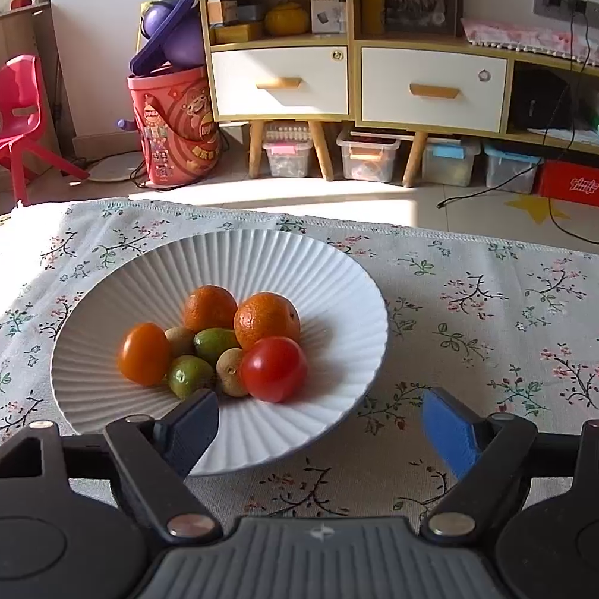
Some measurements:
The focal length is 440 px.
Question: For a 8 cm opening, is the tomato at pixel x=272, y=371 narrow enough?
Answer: yep

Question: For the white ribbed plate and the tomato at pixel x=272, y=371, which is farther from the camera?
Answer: white ribbed plate

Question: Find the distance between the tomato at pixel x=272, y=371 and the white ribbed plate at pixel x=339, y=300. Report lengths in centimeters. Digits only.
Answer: 8.2

